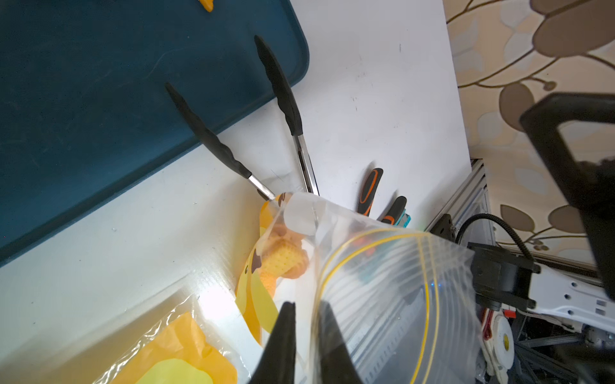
[request] How much approach distance remains between the fingertips and the dark blue tray seen at (94, 127)? A rough figure will do. Write numbers in words.
[reply] Eleven centimetres.
[request] tell me up or down in the wrist image to point at the dark blue tray seen at (94, 127)
[reply] Up.
[request] Lateral offset, tool tip to the dark blue tray seen at (94, 127)? A rough figure will do. Write numbers in words.
[reply] Left: sixteen centimetres.
